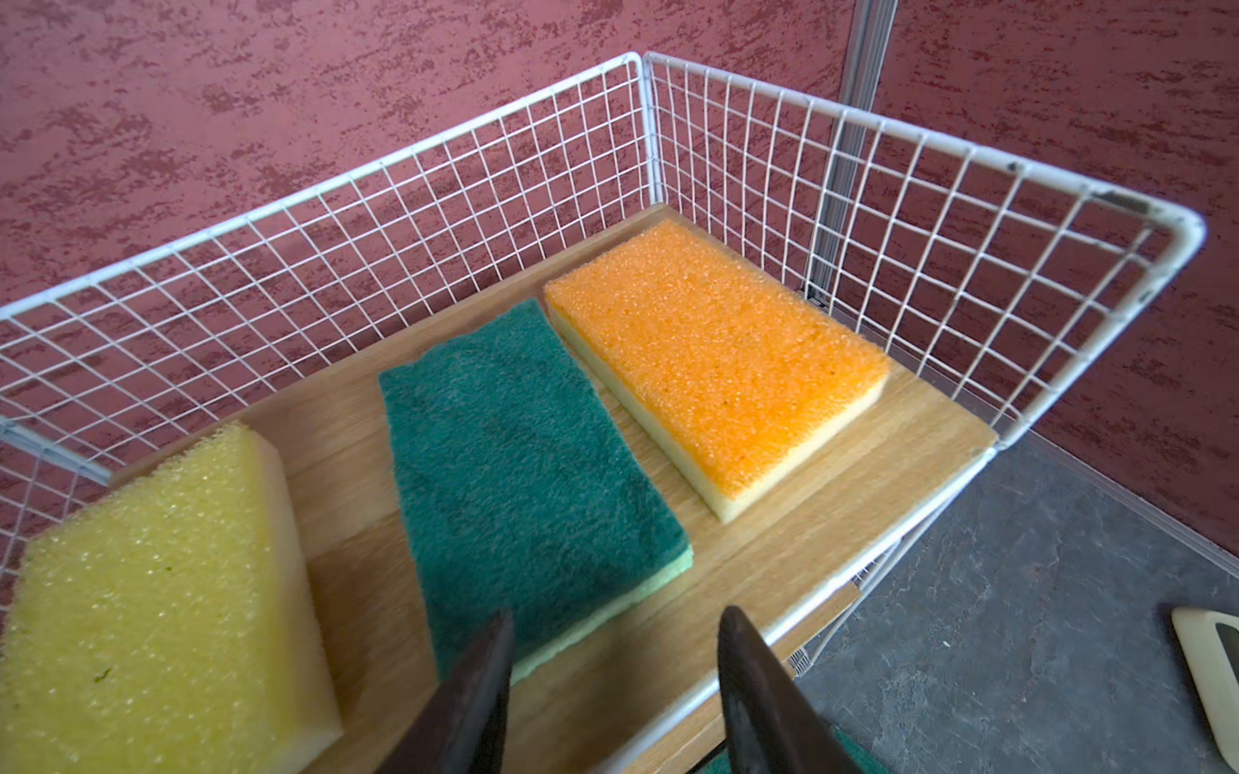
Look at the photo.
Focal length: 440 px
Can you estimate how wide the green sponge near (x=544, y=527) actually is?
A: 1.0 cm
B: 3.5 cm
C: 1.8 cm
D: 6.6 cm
D: 6.6 cm
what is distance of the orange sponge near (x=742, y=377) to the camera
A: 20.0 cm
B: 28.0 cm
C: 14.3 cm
C: 14.3 cm
